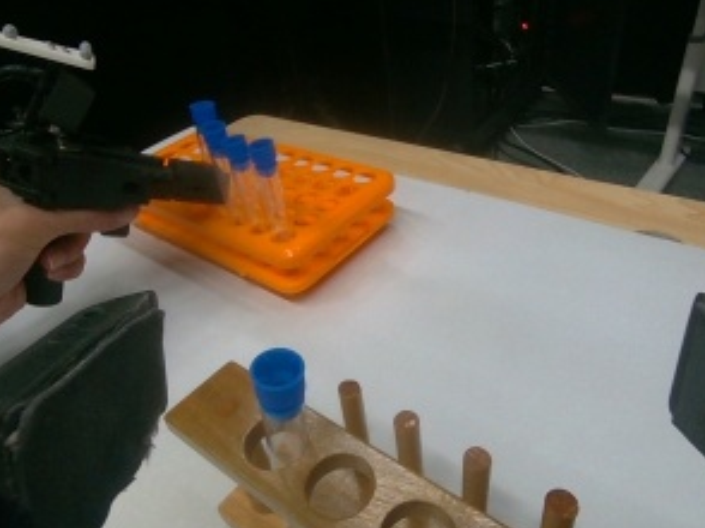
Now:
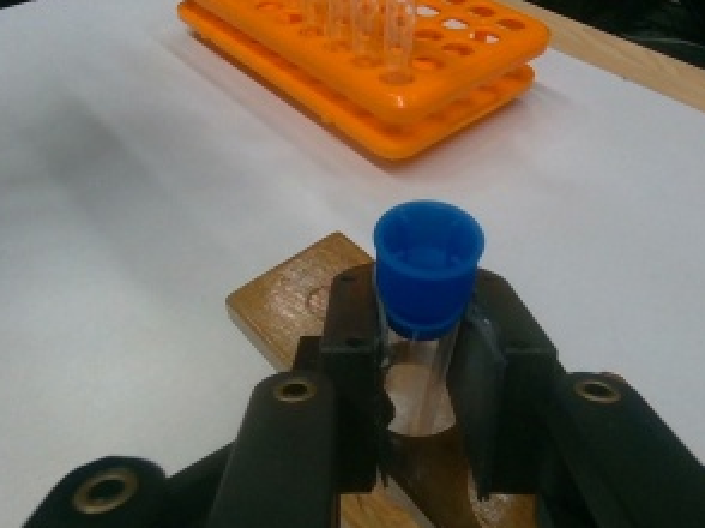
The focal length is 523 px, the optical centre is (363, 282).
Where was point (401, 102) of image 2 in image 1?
[290, 253]
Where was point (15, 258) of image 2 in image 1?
hidden
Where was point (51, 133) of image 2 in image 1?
[30, 326]
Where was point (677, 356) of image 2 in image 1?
[515, 392]
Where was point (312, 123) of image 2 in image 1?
[235, 276]
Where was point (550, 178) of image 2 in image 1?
[416, 280]
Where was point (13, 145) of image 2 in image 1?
[0, 343]
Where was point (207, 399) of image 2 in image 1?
[175, 503]
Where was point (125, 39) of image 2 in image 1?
hidden
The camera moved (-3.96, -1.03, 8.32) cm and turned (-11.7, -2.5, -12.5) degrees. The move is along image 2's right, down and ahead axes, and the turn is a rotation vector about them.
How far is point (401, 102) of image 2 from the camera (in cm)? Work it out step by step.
Same point in image 1: (290, 253)
Lens distortion: small
Without the rotation = (290, 253) rotated by (11.7, 2.5, 12.5) degrees = (331, 131)
Parallax in x = 331 - 401 = -70 px
Pixels from centre = 331 - 363 = -32 px
Depth = (focal length × move right - pixels from centre × move ahead) / parallax = (523 × (-3.96) - (-32) × 8.32) / (-70) = (-2071.08 - (-266.24)) / (-70) = -1804.84 / (-70) = 25.8 cm
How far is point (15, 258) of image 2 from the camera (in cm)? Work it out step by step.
Same point in image 1: hidden, so can't triangulate
Depth ≈ 24.6 cm
